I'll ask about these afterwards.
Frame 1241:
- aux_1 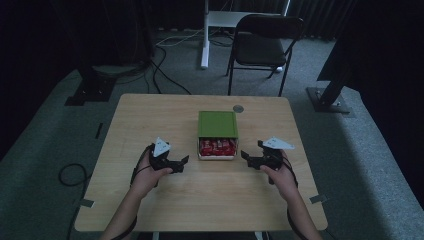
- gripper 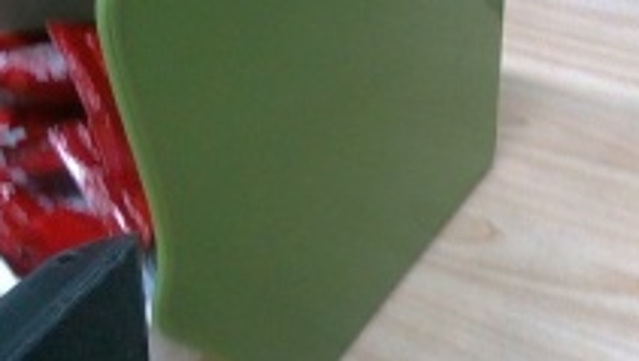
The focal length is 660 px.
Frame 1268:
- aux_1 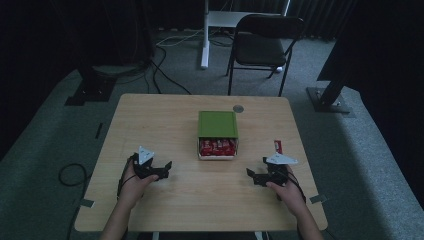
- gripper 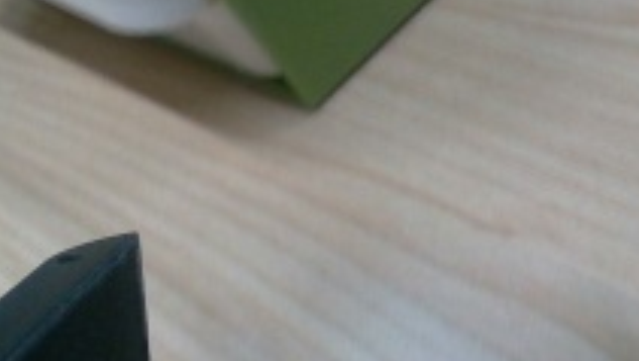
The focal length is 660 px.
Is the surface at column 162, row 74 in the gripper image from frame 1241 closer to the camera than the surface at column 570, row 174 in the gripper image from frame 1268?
yes

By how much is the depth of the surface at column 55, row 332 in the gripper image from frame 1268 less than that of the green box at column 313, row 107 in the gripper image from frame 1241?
7.1cm

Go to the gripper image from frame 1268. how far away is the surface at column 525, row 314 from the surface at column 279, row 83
approximately 9.9cm

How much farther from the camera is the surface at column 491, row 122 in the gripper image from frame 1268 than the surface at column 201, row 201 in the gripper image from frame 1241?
5.5cm

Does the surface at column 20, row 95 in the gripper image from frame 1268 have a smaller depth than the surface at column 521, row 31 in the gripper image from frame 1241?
yes

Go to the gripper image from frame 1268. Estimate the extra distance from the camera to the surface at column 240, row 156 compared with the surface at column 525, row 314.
approximately 4.2cm

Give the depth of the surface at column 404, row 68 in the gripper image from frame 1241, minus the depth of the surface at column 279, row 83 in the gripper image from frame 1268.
-2.8cm

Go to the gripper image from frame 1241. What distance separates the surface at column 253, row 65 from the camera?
approximately 12.1cm

